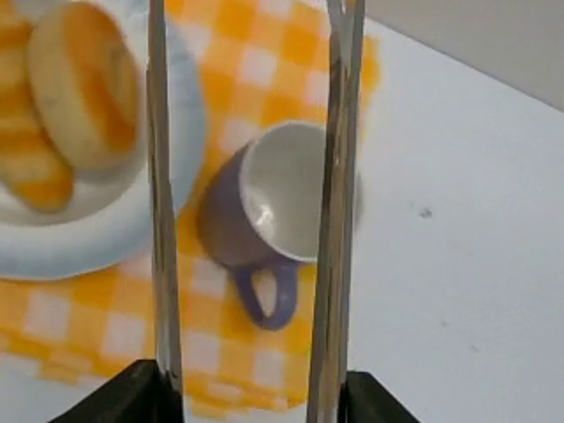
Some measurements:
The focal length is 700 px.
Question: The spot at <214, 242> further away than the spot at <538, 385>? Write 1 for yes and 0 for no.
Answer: 0

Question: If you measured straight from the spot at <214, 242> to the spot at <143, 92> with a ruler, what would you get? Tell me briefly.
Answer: Roughly 0.099 m.

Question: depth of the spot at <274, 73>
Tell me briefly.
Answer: Roughly 0.505 m.

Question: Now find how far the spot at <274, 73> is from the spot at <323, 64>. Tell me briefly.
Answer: Estimated: 0.041 m.

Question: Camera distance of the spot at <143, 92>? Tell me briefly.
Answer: Somewhere near 0.428 m.

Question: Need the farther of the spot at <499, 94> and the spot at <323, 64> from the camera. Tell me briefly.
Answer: The spot at <499, 94> is further away.

